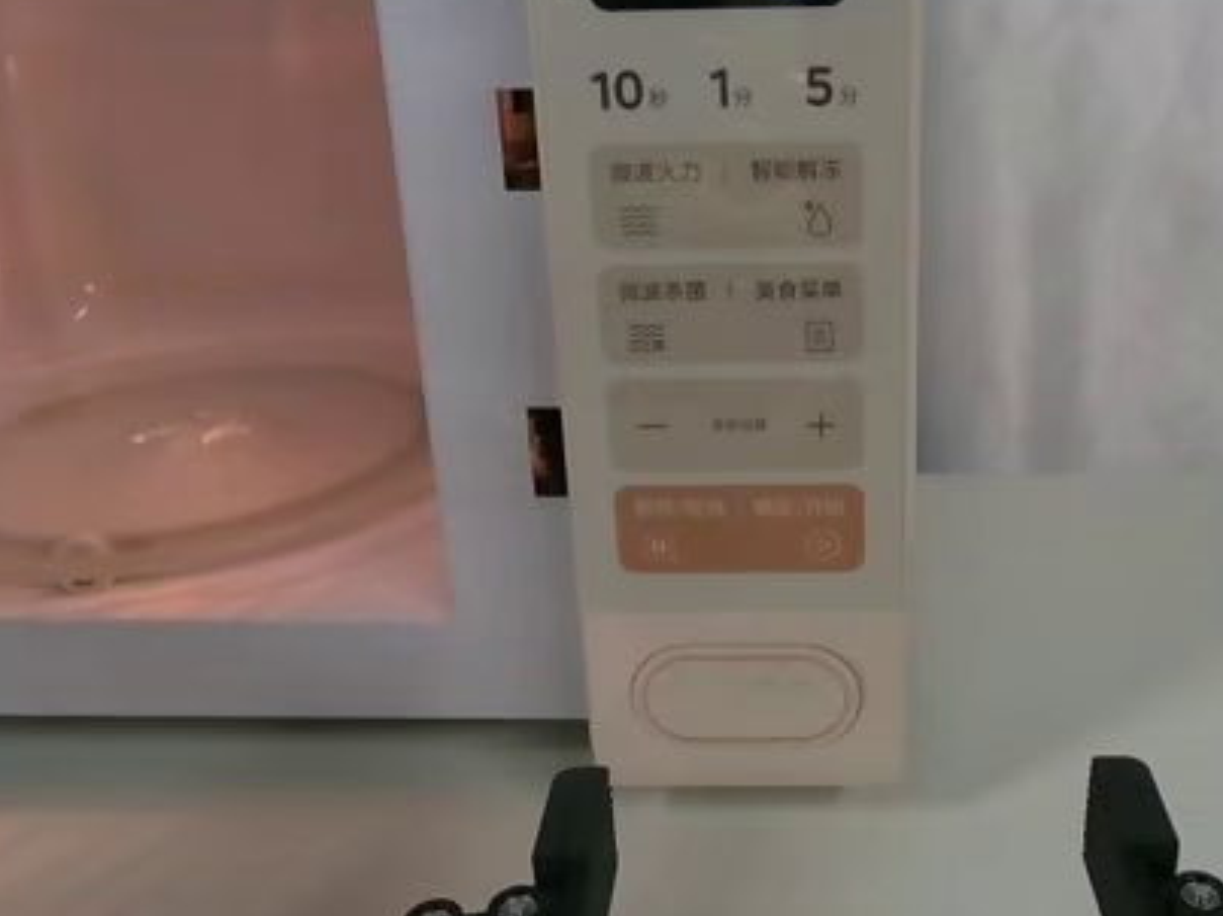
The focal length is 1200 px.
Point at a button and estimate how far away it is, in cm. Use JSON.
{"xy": [705, 696], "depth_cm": 29.7}
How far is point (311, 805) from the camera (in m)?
0.321
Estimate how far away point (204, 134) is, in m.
0.550
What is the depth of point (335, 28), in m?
0.524
